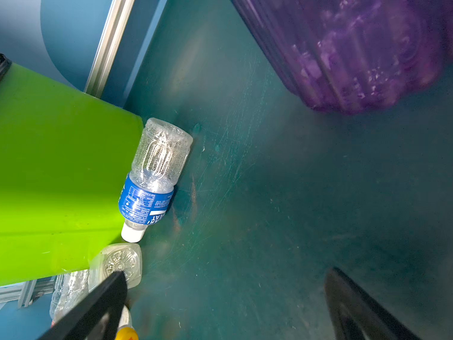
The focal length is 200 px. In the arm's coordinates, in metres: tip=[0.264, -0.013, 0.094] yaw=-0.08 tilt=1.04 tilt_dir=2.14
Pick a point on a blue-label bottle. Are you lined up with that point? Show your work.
Blue-label bottle: at (146, 202)
Where the gripper would land if lowered vertically: (298, 261)
Offset right in the image ≈ -0.169 m
Offset up in the image ≈ 0.053 m
Image right, in the arm's axes = (cos(yaw), sin(yaw)) = (cos(-0.08), sin(-0.08)) = (0.997, -0.080)
Image up, in the arm's axes = (-sin(yaw), cos(yaw)) = (0.080, 0.997)
Move = offset right · image right + offset up · image up = -0.169 · (0.997, -0.080) + 0.053 · (0.080, 0.997) = (-0.164, 0.066) m
Goal = tip + move = (0.264, -0.013) + (-0.164, 0.066) = (0.100, 0.053) m
Distance to move = √((-0.164)² + 0.066²) = 0.177 m
Lined up (within 0.02 m)? 0.177 ≥ 0.02, so no
